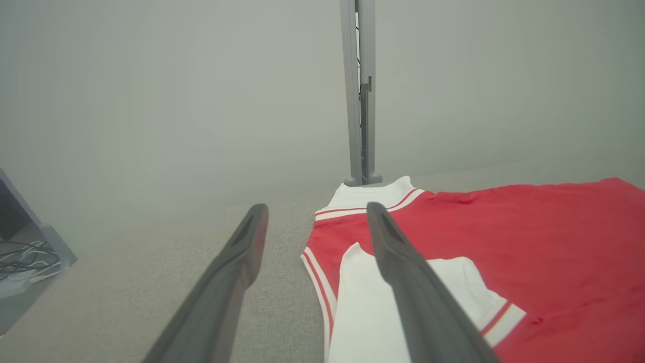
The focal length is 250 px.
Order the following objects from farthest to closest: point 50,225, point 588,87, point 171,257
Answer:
point 50,225
point 588,87
point 171,257

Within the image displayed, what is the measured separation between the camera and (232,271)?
0.073 meters

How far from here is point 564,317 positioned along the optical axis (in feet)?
0.568

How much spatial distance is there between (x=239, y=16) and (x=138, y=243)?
479 mm

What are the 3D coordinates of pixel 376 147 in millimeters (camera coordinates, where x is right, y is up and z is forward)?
(150, 128, 688)

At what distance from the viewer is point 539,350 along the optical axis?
15.8cm

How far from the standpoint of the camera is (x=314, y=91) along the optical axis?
1.944 feet

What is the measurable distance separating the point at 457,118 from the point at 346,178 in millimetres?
336

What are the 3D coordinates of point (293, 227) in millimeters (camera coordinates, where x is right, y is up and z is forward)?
(-41, -46, 340)

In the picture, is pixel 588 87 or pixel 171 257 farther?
pixel 588 87

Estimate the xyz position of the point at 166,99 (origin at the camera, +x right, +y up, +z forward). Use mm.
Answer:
(-371, 225, 576)

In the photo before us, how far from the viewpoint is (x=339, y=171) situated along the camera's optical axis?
70.8 cm

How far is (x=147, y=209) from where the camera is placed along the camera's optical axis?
726mm

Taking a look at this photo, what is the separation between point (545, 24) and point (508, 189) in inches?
20.51

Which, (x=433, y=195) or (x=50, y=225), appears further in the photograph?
(x=50, y=225)

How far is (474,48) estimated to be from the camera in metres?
0.568

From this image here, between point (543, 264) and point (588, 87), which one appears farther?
point (588, 87)

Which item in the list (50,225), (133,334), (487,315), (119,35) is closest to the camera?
(487,315)

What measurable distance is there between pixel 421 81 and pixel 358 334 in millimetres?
603

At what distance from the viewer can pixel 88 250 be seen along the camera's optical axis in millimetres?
792

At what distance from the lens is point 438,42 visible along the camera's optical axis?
560 millimetres

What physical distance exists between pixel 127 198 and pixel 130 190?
0.103 feet

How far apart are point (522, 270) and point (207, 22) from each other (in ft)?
2.197
